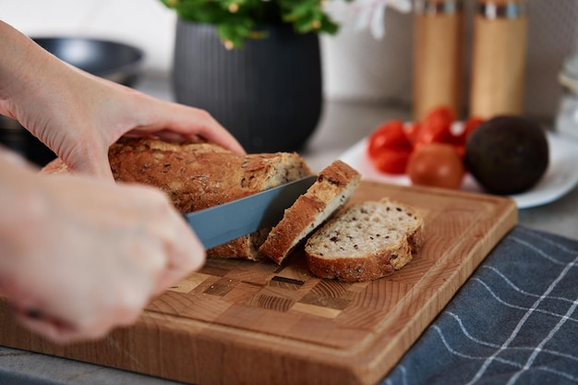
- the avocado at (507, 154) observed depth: 41.6in
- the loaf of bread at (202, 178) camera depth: 36.2in
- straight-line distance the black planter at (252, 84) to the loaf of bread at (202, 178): 10.9in
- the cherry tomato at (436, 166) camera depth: 41.9in
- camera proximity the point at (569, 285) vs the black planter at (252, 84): The point at (569, 285)
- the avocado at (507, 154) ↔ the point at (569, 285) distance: 7.4in
